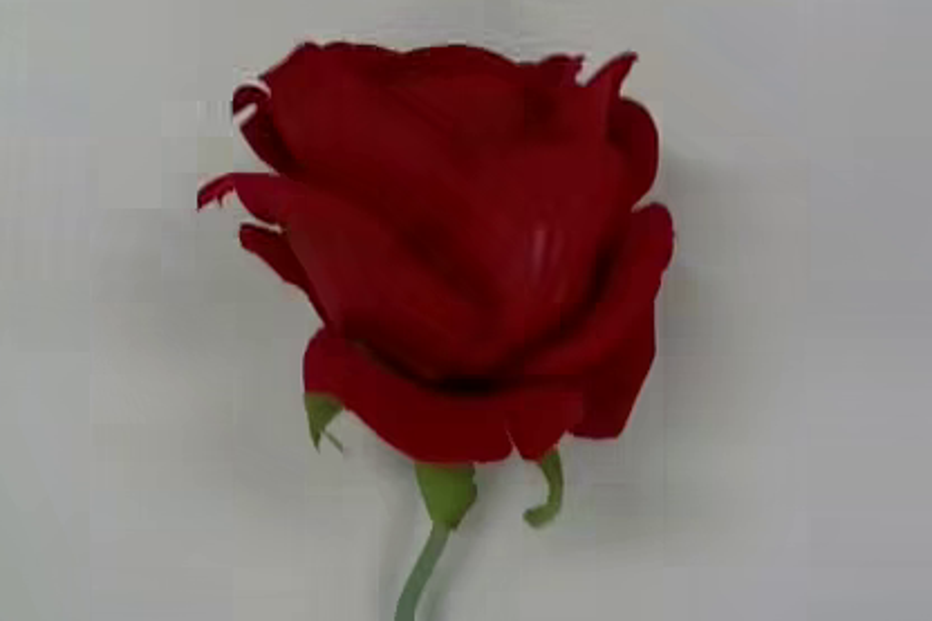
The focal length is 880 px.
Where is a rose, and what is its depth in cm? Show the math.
Location: (455, 252)
Edge pixels: (432, 462), (440, 48)
Size in the image = sqrt((440 - 432)^2 + (462 - 48)^2) = 414 px
Actual size: about 6.6 cm
Depth = focal length * actual size / size in the image = 880 * 6.6 / 414 = 14.0 cm
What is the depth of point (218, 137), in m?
0.205
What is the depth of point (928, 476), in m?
0.186
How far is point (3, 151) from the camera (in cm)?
21.0
